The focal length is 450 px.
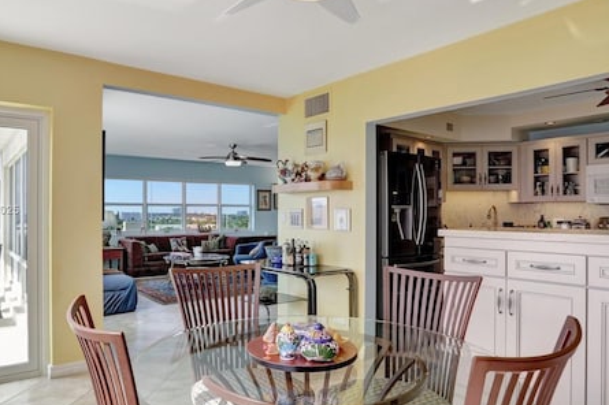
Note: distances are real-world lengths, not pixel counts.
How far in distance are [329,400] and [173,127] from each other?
5.77 meters

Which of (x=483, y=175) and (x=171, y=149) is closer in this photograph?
(x=483, y=175)

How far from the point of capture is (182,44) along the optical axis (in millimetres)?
3277

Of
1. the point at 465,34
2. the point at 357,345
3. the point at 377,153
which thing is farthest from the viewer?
the point at 377,153

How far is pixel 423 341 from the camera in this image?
2.22 m

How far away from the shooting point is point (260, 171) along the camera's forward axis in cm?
1170

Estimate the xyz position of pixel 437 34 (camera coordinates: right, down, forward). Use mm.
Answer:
(906, -1151, 3175)

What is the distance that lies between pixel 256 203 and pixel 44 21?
349 inches

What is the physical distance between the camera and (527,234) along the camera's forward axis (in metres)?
2.74

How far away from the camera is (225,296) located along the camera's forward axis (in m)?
2.66

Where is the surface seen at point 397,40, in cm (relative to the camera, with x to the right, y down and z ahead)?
(65, -115, 326)

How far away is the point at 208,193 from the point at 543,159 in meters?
7.41

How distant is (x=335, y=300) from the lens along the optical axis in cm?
437

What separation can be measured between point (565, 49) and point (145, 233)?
891 centimetres

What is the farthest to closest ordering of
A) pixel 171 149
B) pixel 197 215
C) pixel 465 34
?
pixel 197 215 → pixel 171 149 → pixel 465 34

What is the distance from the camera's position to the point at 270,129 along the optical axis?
6.84m

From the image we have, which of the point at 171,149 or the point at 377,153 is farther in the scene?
the point at 171,149

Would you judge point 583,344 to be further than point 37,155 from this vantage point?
No

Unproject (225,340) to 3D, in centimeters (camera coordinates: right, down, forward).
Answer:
(-39, 68, 219)

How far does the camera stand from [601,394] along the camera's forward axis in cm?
239

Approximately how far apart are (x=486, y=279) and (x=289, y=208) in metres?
2.39

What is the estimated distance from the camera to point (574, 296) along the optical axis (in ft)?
8.30

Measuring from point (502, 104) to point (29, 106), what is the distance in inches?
186
